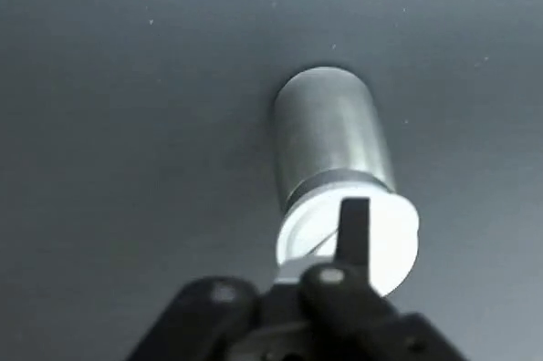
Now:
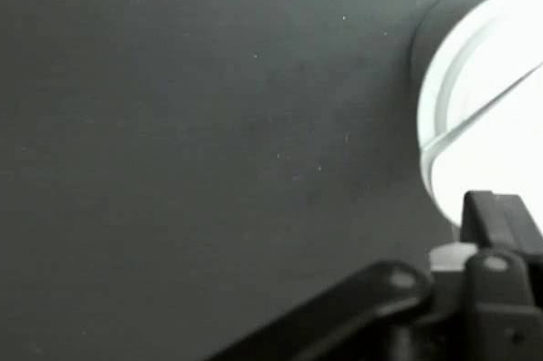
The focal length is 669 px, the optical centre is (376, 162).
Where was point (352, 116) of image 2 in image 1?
[235, 158]
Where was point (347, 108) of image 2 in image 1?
[230, 154]
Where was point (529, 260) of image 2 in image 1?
on the gripper
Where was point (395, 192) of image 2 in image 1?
[272, 204]
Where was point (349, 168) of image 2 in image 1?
[237, 192]
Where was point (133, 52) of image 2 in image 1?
[62, 132]
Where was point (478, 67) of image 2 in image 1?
[304, 235]
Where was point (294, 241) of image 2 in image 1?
[204, 244]
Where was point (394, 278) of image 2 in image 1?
on the gripper
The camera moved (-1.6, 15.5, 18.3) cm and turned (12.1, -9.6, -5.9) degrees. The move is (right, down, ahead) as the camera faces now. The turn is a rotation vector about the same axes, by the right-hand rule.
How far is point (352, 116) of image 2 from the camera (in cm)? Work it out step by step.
Same point in image 1: (235, 158)
Lens distortion: small
Without the rotation = (235, 158) rotated by (-12.1, 9.6, 5.9) degrees = (342, 291)
Shift in y = 291 - 116 = 175 px
Pixels from centre = 291 - 162 = 129 px
Depth = (focal length * move down - pixels from centre * move ahead) / shift = (669 * 15.5 - 129 * 18.3) / 175 = (10369.5 - 2360.7) / 175 = 8008.8 / 175 = 45.8 cm
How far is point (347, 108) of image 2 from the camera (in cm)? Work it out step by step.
Same point in image 1: (230, 154)
Lens distortion: small
Without the rotation = (230, 154) rotated by (-12.1, 9.6, 5.9) degrees = (337, 286)
Shift in y = 286 - 108 = 178 px
Pixels from centre = 286 - 162 = 124 px
Depth = (focal length * move down - pixels from centre * move ahead) / shift = (669 * 15.5 - 124 * 18.3) / 178 = (10369.5 - 2269.2) / 178 = 8100.3 / 178 = 45.5 cm
